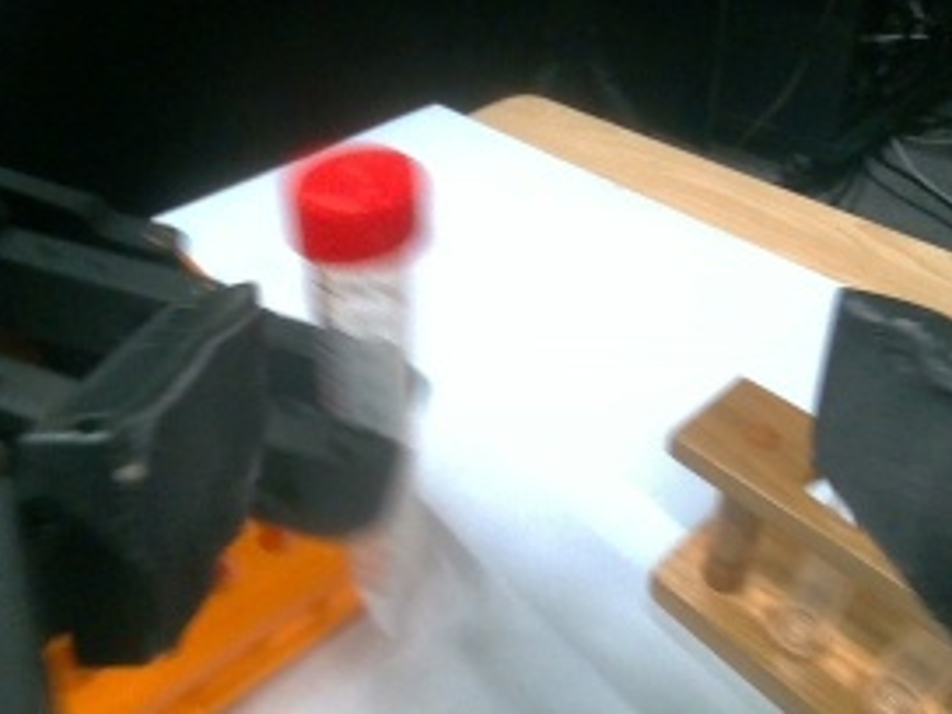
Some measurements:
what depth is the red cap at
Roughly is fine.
About 110 mm

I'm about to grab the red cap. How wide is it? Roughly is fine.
About 18 mm

